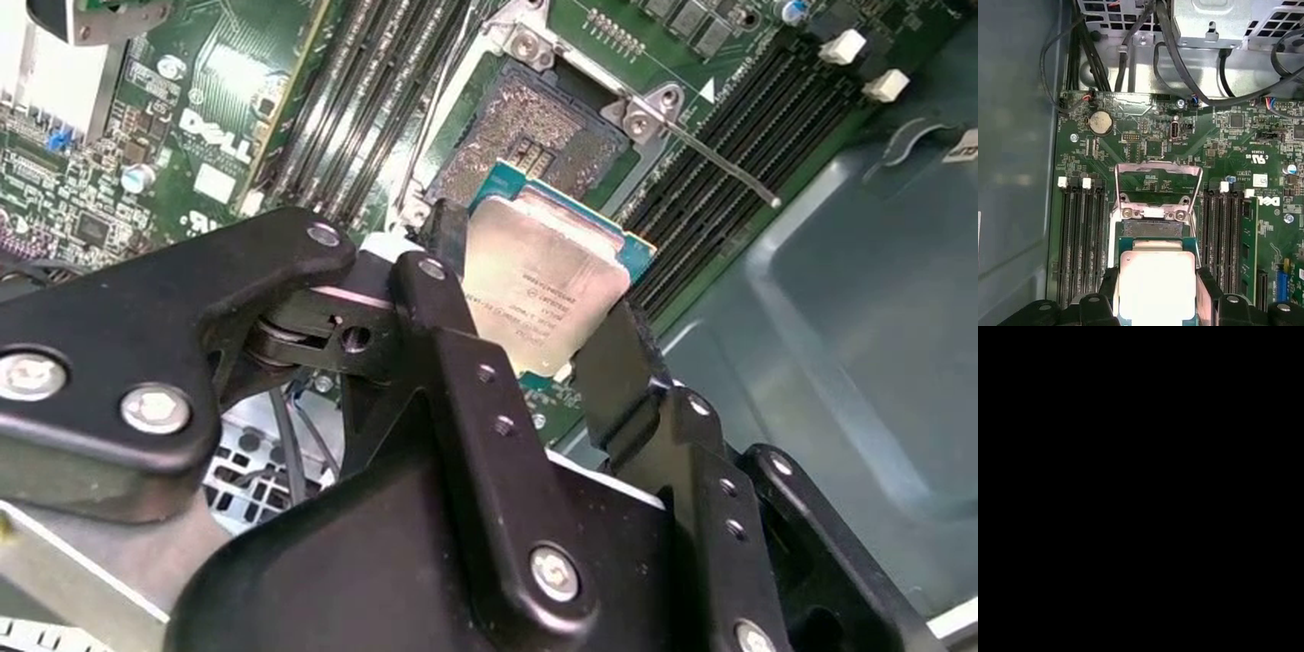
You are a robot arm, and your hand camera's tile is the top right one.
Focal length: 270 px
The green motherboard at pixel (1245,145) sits 24.2 cm from the camera.
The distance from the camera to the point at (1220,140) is 24.3 cm.
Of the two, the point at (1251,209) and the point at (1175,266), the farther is the point at (1251,209).
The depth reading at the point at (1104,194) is 23.8 cm.
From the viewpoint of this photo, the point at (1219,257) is 23.2 cm away.
